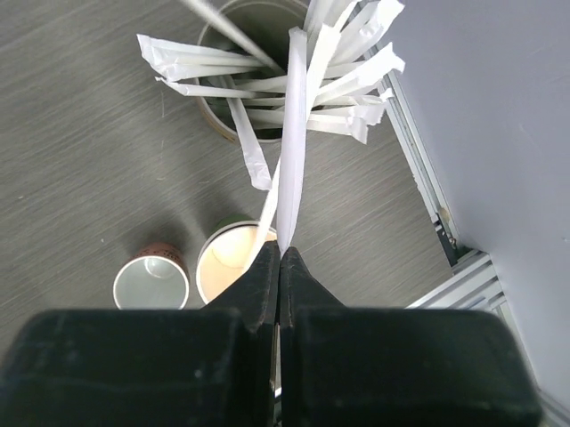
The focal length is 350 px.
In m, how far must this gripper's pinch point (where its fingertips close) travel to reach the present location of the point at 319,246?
0.306

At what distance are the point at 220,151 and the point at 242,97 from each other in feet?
0.416

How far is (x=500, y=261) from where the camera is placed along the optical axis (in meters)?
0.498

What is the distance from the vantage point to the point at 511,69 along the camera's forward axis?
1.032ft

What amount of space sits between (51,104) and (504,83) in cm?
45.1

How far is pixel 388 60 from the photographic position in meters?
0.210

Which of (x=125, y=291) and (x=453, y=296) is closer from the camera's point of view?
(x=125, y=291)

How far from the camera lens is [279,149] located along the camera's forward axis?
0.417 metres

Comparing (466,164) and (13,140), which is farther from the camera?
(466,164)

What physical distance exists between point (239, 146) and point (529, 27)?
291 millimetres

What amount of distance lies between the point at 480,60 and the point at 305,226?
25.7 centimetres

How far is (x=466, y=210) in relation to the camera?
501 mm

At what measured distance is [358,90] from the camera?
8.84 inches

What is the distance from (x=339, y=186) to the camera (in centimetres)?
44.3

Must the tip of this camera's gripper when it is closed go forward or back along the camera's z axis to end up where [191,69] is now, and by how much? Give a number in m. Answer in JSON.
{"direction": "forward", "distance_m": 0.075}

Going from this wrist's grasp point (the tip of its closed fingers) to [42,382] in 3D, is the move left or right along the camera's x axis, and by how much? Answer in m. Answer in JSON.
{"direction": "left", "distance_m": 0.018}

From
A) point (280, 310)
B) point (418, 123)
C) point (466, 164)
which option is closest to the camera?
point (280, 310)

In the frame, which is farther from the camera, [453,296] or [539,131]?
[453,296]

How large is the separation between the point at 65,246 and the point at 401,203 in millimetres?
410

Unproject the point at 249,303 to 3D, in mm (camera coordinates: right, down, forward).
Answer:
(-9, 22, 84)

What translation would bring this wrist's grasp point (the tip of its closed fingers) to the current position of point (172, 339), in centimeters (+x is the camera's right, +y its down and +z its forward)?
(-0.8, -0.6, -11.7)

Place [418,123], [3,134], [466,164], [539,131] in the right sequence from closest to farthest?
[539,131] → [3,134] → [466,164] → [418,123]

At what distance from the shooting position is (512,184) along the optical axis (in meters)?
0.392

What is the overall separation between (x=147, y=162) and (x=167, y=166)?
0.87 inches

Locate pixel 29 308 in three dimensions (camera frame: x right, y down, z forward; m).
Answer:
(-0.287, 0.106, 0.385)

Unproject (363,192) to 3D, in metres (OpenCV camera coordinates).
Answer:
(0.100, -0.027, 0.452)

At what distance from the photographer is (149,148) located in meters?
0.384
